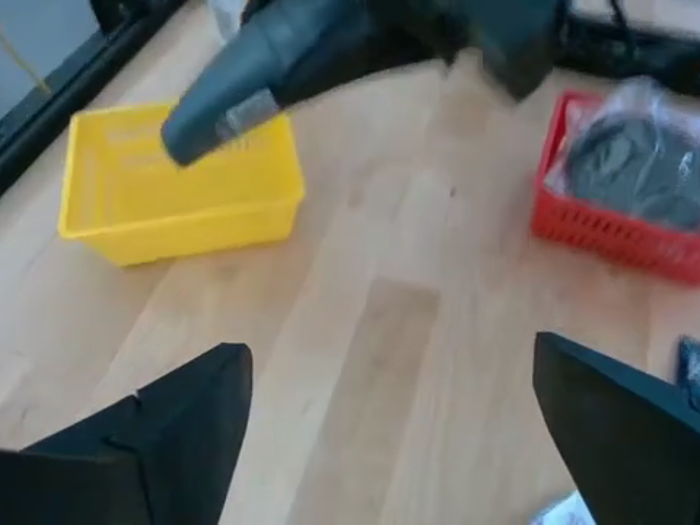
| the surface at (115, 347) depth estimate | 0.304 metres |
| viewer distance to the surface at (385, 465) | 0.268 metres |
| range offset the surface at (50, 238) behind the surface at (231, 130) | 0.122 metres |
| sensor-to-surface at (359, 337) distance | 0.310 metres |
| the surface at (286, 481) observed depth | 0.263 metres |
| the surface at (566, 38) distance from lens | 0.459 metres |
